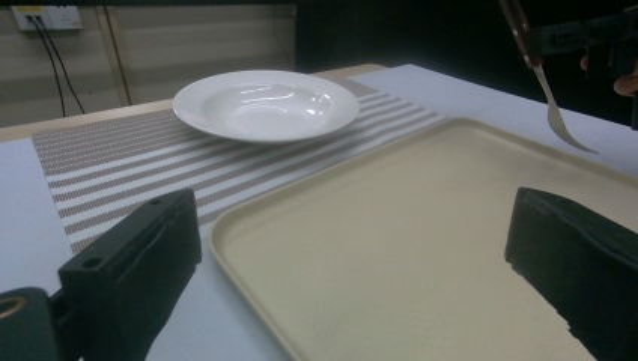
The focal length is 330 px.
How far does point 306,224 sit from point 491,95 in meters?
0.48

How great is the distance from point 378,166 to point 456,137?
0.447ft

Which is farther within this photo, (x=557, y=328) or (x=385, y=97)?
(x=385, y=97)

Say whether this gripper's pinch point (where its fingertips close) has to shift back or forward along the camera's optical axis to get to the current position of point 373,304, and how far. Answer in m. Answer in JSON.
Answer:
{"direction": "forward", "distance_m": 0.085}

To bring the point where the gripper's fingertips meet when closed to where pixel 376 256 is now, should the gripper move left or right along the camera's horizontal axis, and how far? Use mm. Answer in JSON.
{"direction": "right", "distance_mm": 31}

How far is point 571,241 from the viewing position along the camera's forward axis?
6.9cm

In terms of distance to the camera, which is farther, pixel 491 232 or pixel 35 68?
pixel 35 68

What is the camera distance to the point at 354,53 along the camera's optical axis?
1298 mm

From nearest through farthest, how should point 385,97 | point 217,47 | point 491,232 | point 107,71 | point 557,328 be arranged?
point 557,328
point 491,232
point 385,97
point 107,71
point 217,47

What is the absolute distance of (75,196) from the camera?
26.5 cm

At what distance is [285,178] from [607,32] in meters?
0.30

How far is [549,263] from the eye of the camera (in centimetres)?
7.4

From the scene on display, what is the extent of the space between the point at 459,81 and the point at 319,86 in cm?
32.8

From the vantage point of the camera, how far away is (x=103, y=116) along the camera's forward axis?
1.281 ft

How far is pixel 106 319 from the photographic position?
0.184ft

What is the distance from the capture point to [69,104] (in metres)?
1.22

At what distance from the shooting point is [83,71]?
3.981ft

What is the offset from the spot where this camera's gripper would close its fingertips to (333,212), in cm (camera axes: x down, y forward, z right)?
(2.0, 15.4, 0.2)

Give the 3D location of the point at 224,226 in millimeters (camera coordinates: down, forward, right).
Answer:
(34, 238, -68)

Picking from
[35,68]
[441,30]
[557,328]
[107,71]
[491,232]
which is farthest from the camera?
[107,71]

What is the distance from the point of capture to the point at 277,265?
21.7 centimetres

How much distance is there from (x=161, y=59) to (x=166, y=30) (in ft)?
0.39

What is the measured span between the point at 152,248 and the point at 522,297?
22.8 centimetres

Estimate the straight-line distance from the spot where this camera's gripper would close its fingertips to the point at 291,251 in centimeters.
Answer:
12.7

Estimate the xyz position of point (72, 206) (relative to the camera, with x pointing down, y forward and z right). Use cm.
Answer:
(2.1, 25.5, -19.3)

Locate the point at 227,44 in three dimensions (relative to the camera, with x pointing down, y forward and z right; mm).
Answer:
(-650, 1556, -429)

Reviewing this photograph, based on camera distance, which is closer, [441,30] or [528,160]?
[528,160]
